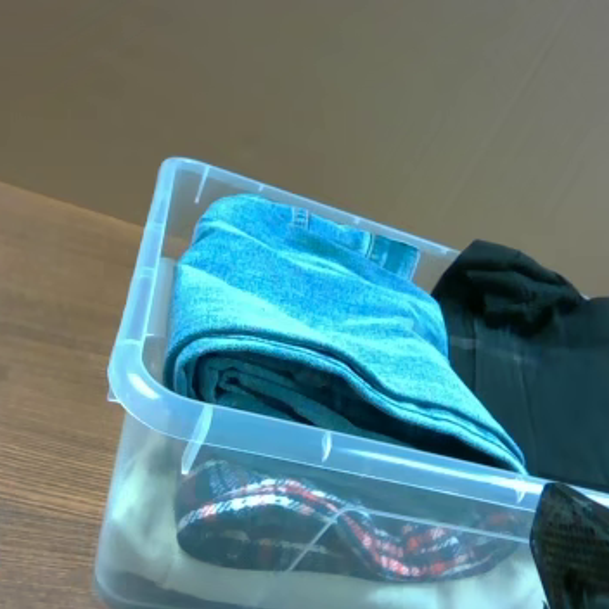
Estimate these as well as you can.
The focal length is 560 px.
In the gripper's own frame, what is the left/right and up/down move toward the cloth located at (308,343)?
Move 1.8 centimeters right and 4.3 centimeters down.
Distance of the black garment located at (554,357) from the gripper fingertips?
Around 36.0 centimeters, I'd say.
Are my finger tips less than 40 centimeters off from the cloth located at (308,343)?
Yep
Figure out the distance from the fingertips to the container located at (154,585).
approx 15.9 centimeters
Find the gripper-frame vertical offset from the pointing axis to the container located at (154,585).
Move 12.7 centimeters down.
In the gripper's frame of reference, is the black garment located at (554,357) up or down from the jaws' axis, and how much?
Move the gripper 12.9 centimeters down.
